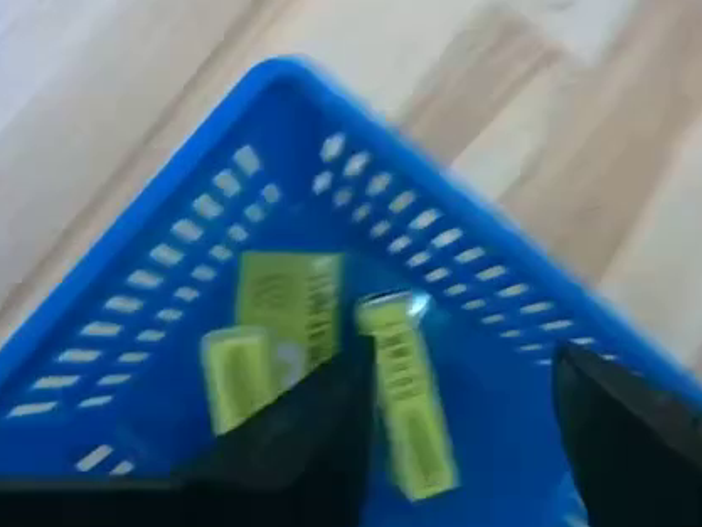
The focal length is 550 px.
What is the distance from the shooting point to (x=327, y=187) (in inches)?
7.07

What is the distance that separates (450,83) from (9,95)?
166 mm

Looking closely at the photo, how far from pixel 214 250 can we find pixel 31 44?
4.31 inches

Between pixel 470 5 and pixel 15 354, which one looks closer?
pixel 15 354

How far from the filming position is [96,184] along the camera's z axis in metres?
0.212

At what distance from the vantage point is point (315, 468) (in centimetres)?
6.6

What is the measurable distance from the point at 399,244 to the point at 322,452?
0.115 meters

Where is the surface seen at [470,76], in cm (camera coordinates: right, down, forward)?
(5.2, -8.0, 23.0)

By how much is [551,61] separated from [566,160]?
45 mm

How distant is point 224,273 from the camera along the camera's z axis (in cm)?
18.8

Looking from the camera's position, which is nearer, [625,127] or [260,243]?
[260,243]

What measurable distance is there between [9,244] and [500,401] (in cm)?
18.4

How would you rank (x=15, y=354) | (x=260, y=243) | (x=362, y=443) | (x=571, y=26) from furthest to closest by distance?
(x=571, y=26), (x=260, y=243), (x=15, y=354), (x=362, y=443)

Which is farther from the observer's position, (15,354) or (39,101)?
(39,101)

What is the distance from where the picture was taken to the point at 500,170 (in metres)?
0.230

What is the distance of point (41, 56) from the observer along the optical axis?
0.211m

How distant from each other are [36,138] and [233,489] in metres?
0.203

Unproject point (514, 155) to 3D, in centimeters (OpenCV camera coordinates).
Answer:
(7.1, -4.7, 23.1)

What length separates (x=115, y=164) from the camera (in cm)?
21.3

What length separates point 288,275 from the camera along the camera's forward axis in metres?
0.179

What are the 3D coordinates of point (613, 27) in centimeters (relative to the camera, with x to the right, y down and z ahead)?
(12.1, -10.9, 23.9)

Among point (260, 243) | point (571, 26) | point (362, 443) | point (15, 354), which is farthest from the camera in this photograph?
point (571, 26)

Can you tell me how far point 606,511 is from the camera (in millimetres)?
79
